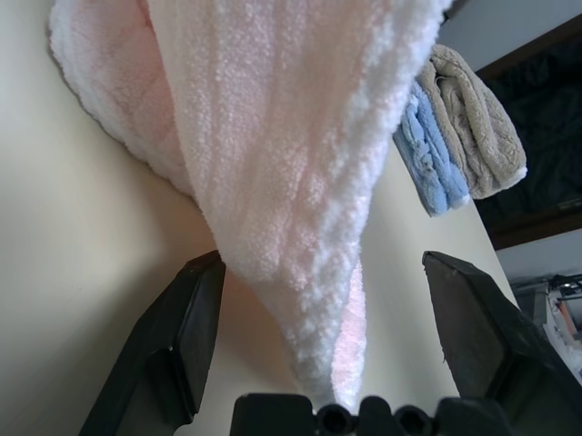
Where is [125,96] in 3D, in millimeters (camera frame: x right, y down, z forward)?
(-53, -39, 113)

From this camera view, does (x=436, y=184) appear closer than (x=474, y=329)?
No

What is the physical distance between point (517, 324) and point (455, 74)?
347mm

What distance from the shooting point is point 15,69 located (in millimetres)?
102

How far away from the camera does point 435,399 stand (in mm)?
243

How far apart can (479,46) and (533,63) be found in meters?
0.339

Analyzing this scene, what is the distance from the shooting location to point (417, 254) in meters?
0.318

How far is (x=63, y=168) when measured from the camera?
10.3cm

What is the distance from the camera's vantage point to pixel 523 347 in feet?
0.239

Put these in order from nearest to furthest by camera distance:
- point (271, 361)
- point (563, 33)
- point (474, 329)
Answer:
point (474, 329) < point (271, 361) < point (563, 33)

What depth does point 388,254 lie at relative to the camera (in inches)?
10.51

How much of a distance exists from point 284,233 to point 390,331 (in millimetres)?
170

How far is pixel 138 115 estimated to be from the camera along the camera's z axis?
0.115 metres

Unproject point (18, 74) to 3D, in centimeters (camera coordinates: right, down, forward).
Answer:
(-7.8, -4.2, 10.2)

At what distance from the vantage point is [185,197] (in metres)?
0.135

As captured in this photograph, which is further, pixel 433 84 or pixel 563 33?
pixel 563 33

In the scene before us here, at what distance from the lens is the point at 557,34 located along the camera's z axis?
208.2 cm

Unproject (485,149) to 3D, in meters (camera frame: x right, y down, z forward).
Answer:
(0.196, -0.072, 0.361)

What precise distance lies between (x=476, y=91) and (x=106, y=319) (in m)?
0.385

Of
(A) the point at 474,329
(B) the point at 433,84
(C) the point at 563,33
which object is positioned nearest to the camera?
(A) the point at 474,329

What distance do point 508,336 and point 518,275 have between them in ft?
10.153

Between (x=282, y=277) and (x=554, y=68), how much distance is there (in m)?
2.737

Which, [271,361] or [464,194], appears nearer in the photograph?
[271,361]
